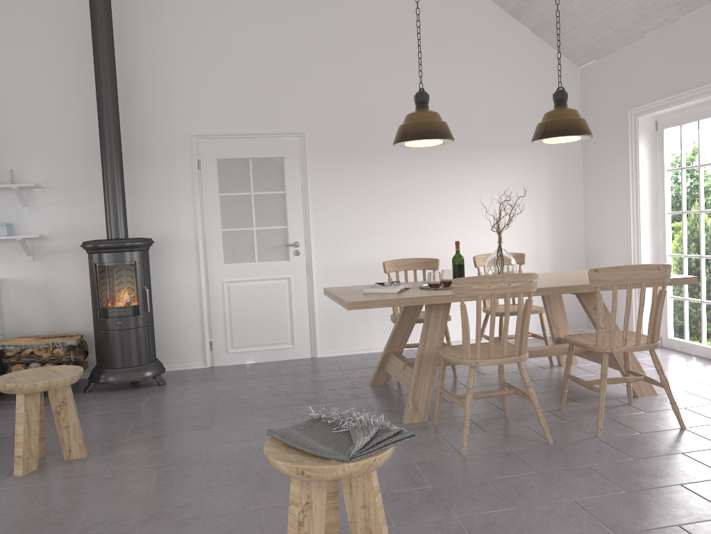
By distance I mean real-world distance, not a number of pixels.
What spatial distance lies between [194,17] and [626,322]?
4.30 meters

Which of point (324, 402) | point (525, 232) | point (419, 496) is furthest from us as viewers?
point (525, 232)

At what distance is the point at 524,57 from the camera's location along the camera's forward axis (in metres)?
5.96

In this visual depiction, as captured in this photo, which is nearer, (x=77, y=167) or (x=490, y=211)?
(x=77, y=167)

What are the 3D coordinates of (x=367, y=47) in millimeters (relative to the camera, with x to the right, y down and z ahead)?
(112, -2015, 5663)

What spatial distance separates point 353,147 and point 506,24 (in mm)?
1921

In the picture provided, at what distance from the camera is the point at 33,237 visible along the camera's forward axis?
496 centimetres

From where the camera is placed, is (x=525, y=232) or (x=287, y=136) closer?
(x=287, y=136)

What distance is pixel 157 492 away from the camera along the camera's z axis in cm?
284

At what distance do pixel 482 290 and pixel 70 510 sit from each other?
2149 mm

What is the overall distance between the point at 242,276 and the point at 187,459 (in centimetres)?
250

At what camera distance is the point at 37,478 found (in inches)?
122

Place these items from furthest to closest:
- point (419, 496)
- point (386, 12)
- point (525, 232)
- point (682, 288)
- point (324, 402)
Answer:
1. point (525, 232)
2. point (386, 12)
3. point (682, 288)
4. point (324, 402)
5. point (419, 496)

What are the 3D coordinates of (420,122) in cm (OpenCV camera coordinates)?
(41, -92, 393)

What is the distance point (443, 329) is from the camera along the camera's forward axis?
12.6 ft

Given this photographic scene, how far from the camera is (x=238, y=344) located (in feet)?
18.3

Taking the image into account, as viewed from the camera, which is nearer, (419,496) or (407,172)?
(419,496)

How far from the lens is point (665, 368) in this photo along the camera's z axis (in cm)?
463

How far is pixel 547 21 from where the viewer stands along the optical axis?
223 inches

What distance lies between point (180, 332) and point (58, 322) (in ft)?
3.34

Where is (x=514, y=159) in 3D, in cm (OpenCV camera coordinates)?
(155, -104, 599)

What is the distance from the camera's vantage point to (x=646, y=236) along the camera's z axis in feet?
17.6

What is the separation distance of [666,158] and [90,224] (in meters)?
4.95
